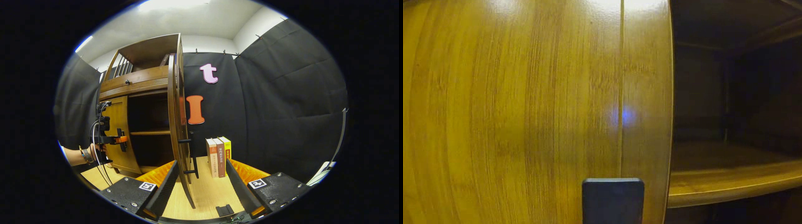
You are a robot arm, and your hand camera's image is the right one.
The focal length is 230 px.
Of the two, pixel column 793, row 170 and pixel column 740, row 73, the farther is pixel column 740, row 73.
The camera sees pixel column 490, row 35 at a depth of 14 centimeters.
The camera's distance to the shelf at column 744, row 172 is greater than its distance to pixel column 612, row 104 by 5 centimeters.
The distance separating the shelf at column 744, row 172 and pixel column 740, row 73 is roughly 33 centimeters.
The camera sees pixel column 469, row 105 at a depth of 14 centimeters.
